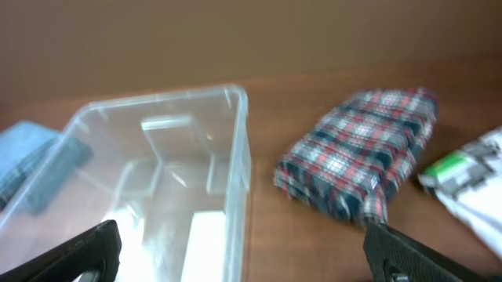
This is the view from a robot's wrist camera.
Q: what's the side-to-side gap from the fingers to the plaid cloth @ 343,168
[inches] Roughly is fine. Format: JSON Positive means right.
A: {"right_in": 5}
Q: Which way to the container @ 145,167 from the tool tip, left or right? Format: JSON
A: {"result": "left"}
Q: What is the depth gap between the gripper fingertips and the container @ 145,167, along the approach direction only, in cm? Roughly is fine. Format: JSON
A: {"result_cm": 33}
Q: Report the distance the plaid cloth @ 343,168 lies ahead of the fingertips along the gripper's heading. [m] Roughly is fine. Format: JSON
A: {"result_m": 0.21}
